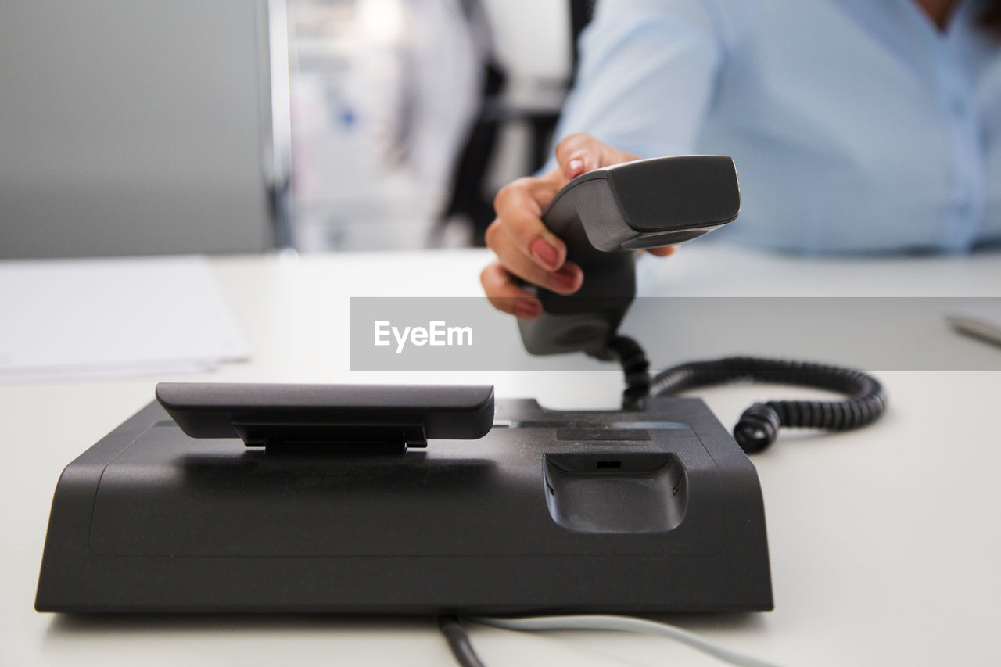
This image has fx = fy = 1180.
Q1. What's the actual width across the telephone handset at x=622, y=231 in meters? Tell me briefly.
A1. About 0.040 m across.

